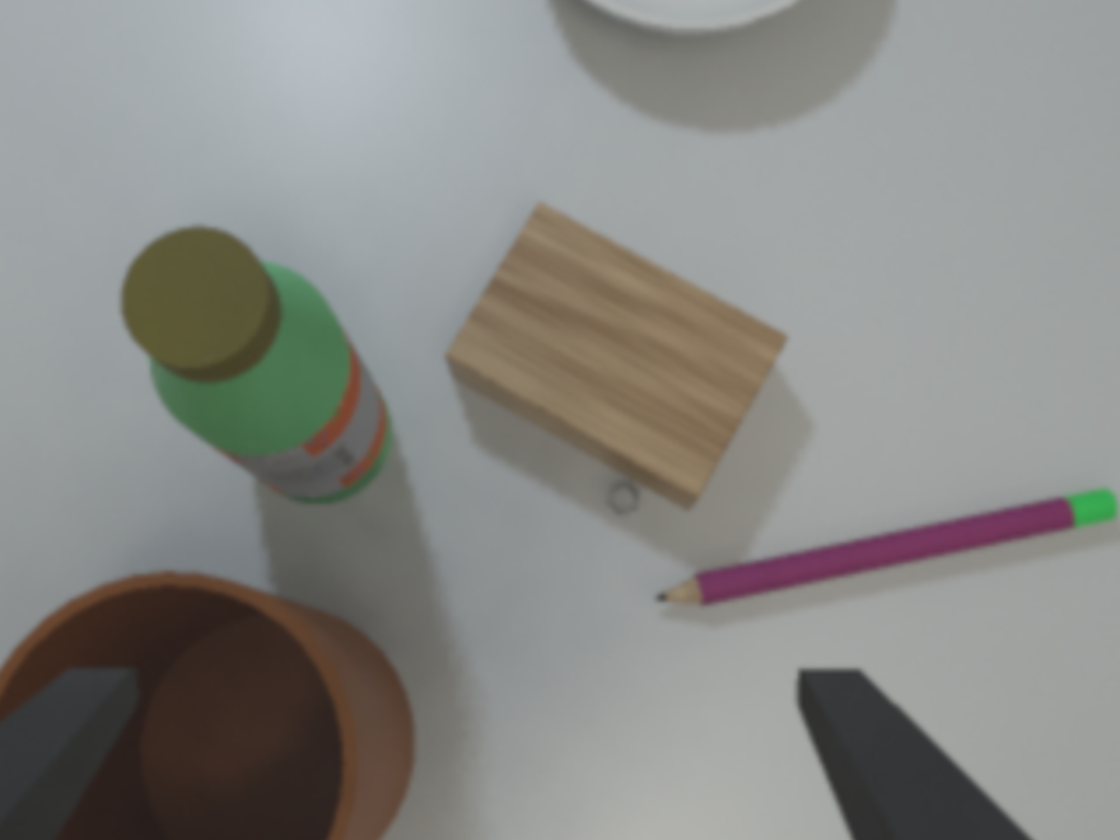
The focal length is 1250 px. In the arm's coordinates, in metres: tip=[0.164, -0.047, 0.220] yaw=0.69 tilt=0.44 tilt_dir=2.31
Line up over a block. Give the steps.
Block: at (614, 355)
Where the gripper would land: (518, 686)
Gap right in the image ≈ 0.028 m
Gap up in the image ≈ 0.095 m
Image right, in the arm's axes = (cos(yaw), sin(yaw)) = (cos(0.69), sin(0.69)) = (0.771, 0.637)
Image up, in the arm's axes = (-sin(yaw), cos(yaw)) = (-0.637, 0.771)
Move = gap right × image right + gap up × image up = 0.028 × (0.771, 0.637) + 0.095 × (-0.637, 0.771) = (-0.039, 0.091) m
Goal = tip + move = (0.164, -0.047) + (-0.039, 0.091) = (0.125, 0.044) m
Distance to move = √((-0.039)² + 0.091²) = 0.099 m
Lined up already (within 0.02 m)? 0.099 ≥ 0.02, so no
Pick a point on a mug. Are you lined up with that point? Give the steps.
Mug: at (204, 771)
Where the gripper would land: (518, 686)
Gap right in the image ≈ -0.091 m
Gap up in the image ≈ -0.024 m
Image right, in the arm's axes = (cos(yaw), sin(yaw)) = (cos(0.69), sin(0.69)) = (0.771, 0.637)
Image up, in the arm's axes = (-sin(yaw), cos(yaw)) = (-0.637, 0.771)
Move = gap right × image right + gap up × image up = -0.091 × (0.771, 0.637) + (-0.024) × (-0.637, 0.771) = (-0.055, -0.076) m
Goal = tip + move = (0.164, -0.047) + (-0.055, -0.076) = (0.109, -0.123) m
Distance to move = √((-0.055)² + (-0.076)²) = 0.094 m
Lined up (within 0.02 m)? 0.094 ≥ 0.02, so no
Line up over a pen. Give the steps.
Pen: at (894, 547)
Where the gripper would land: (518, 686)
Gap right in the image ≈ 0.110 m
Gap up in the image ≈ 0.041 m
Image right, in the arm's axes = (cos(yaw), sin(yaw)) = (cos(0.69), sin(0.69)) = (0.771, 0.637)
Image up, in the arm's axes = (-sin(yaw), cos(yaw)) = (-0.637, 0.771)
Move = gap right × image right + gap up × image up = 0.110 × (0.771, 0.637) + 0.041 × (-0.637, 0.771) = (0.059, 0.102) m
Goal = tip + move = (0.164, -0.047) + (0.059, 0.102) = (0.223, 0.055) m
Distance to move = √(0.059² + 0.102²) = 0.118 m
Lined up already (within 0.02 m)? 0.118 ≥ 0.02, so no
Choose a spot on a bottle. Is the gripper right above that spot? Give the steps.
Bottle: at (257, 365)
Where the gripper would land: (518, 686)
Gap right in the image ≈ -0.053 m
Gap up in the image ≈ 0.067 m
Image right, in the arm's axes = (cos(yaw), sin(yaw)) = (cos(0.69), sin(0.69)) = (0.771, 0.637)
Image up, in the arm's axes = (-sin(yaw), cos(yaw)) = (-0.637, 0.771)
Move = gap right × image right + gap up × image up = -0.053 × (0.771, 0.637) + 0.067 × (-0.637, 0.771) = (-0.084, 0.018) m
Goal = tip + move = (0.164, -0.047) + (-0.084, 0.018) = (0.080, -0.029) m
Distance to move = √((-0.084)² + 0.018²) = 0.086 m
Lined up (within 0.02 m)? 0.086 ≥ 0.02, so no
